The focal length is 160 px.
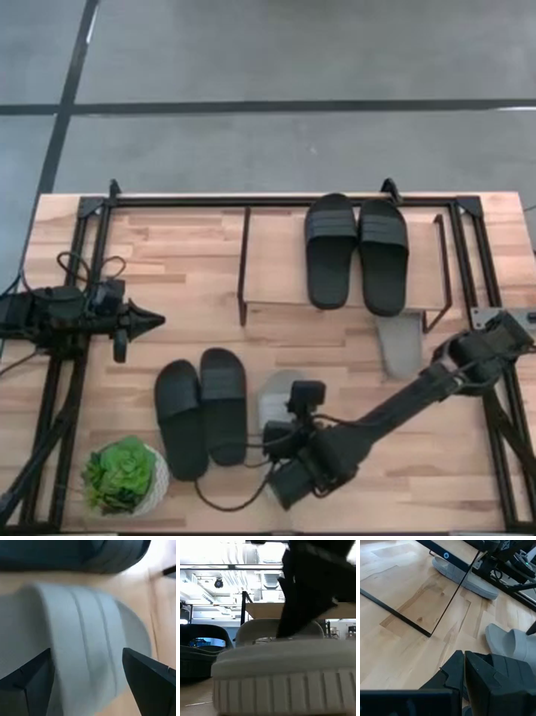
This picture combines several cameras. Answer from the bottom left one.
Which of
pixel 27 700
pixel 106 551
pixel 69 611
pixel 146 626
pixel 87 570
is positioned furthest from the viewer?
pixel 146 626

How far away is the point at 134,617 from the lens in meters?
0.17

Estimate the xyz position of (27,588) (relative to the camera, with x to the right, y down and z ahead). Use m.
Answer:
(-0.048, -0.032, 0.125)

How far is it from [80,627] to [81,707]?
5.5 cm

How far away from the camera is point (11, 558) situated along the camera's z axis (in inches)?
4.74

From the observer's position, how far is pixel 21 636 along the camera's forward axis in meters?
0.13

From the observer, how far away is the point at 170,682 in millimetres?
63

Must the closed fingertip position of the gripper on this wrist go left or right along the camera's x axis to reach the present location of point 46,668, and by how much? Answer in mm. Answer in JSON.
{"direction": "left", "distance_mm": 26}

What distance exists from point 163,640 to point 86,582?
15.4cm

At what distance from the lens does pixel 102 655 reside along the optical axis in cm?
12.3

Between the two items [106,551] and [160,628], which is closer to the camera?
[106,551]

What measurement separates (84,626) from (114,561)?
8.5 cm

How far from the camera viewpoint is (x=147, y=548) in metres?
0.18

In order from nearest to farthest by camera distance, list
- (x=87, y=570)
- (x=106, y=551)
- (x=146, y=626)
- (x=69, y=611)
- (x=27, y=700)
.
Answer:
(x=27, y=700) < (x=69, y=611) < (x=106, y=551) < (x=87, y=570) < (x=146, y=626)

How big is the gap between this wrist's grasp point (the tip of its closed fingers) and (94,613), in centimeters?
3.2

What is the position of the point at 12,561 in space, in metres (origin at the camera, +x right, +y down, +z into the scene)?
(-0.060, -0.053, 0.122)

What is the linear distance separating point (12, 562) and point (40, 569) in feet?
0.09

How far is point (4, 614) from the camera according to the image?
0.403ft

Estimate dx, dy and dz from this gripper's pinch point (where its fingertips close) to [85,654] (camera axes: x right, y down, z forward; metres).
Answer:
(-0.006, 0.000, 0.003)

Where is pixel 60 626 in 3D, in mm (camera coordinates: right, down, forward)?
(-18, -1, 103)

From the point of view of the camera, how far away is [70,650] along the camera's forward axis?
10.5 centimetres

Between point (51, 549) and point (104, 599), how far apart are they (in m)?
0.06

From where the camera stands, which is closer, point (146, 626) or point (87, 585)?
point (87, 585)

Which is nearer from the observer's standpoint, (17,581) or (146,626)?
(17,581)

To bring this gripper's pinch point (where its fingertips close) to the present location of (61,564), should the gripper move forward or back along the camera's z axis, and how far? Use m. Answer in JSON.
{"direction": "forward", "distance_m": 0.035}

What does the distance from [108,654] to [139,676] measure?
0.04 metres

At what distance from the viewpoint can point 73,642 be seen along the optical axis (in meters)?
0.11
